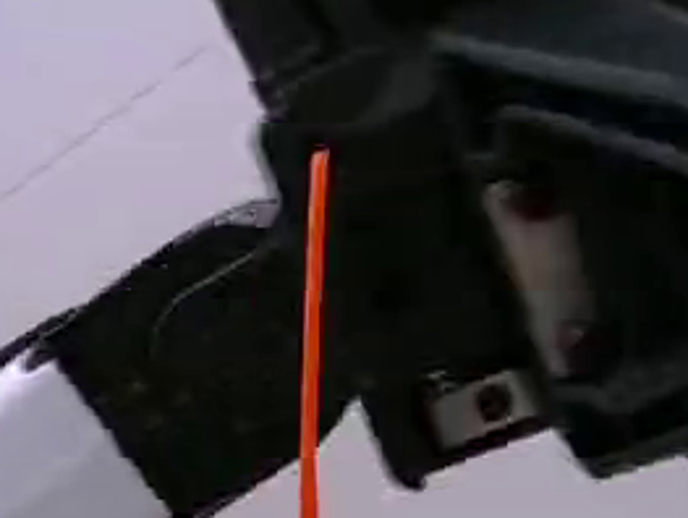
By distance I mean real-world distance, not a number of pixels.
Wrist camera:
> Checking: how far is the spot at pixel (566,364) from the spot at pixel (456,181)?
3.0 cm.
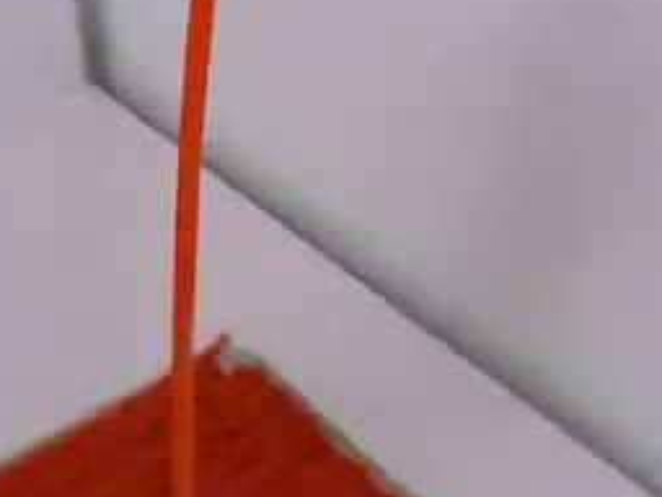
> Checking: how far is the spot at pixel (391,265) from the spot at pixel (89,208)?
26.6 cm.
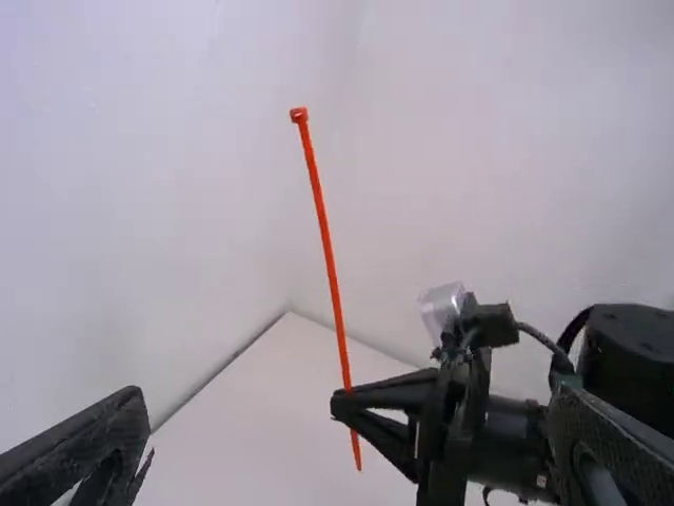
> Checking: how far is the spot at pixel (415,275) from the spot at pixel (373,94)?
41.1 cm.
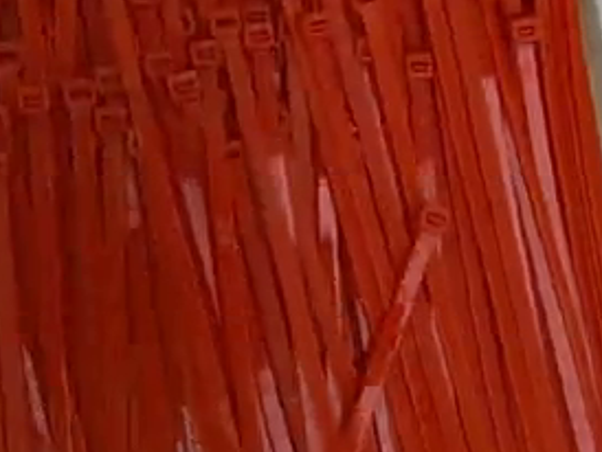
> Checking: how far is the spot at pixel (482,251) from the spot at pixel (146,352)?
10.7 cm.
